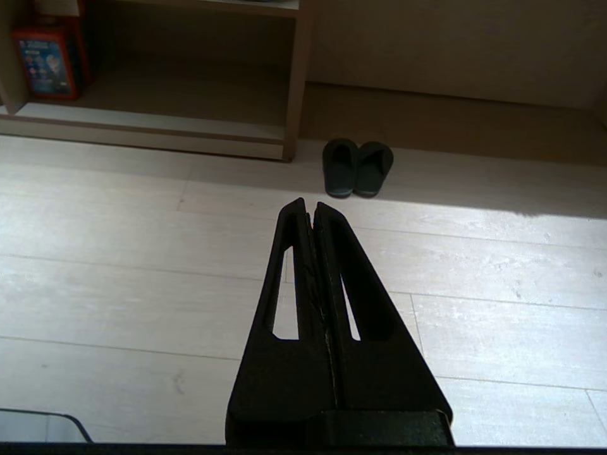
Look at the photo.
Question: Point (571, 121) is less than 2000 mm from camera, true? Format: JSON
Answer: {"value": true}

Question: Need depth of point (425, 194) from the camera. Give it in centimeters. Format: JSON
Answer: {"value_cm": 118.3}

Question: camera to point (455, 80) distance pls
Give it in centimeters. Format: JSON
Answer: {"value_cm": 157.8}

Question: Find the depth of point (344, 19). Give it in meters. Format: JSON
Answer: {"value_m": 1.428}

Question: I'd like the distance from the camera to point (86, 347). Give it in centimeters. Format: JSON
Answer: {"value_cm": 73.7}

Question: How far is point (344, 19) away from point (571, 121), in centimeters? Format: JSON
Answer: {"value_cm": 93.9}

